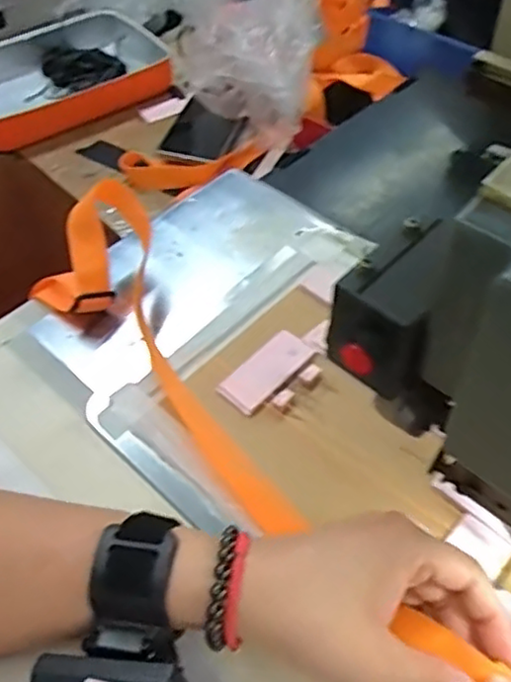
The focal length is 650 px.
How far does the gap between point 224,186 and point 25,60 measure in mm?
470

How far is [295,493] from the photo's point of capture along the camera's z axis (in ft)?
1.350

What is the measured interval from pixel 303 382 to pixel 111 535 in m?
0.182

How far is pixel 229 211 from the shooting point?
55.3 cm

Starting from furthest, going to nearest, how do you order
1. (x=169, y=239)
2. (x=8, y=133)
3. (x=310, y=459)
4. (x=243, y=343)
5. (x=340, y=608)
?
(x=8, y=133)
(x=169, y=239)
(x=243, y=343)
(x=310, y=459)
(x=340, y=608)

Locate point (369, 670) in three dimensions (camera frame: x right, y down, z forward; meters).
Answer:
(0.048, 0.139, 0.288)

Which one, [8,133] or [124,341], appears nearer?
[124,341]

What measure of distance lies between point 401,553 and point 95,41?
0.851m

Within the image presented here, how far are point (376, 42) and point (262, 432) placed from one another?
612 mm

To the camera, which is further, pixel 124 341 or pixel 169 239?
pixel 169 239

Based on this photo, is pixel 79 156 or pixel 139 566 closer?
pixel 139 566

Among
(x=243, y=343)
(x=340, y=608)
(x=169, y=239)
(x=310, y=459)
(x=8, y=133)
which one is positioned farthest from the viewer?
(x=8, y=133)

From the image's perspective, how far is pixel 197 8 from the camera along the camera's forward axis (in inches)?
39.18

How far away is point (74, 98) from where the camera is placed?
0.775m

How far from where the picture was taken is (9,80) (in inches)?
33.89

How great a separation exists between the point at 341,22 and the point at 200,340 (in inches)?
23.29

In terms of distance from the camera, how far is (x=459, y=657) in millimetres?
319

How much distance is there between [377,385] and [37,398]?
25.0 centimetres

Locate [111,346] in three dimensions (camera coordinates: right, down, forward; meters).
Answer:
(-0.104, 0.003, 0.472)

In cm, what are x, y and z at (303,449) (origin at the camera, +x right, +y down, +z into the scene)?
(3.1, 6.8, 42.4)

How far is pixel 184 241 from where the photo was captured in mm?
534

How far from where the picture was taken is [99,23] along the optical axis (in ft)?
2.966

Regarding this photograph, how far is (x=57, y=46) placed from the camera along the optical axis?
891 millimetres
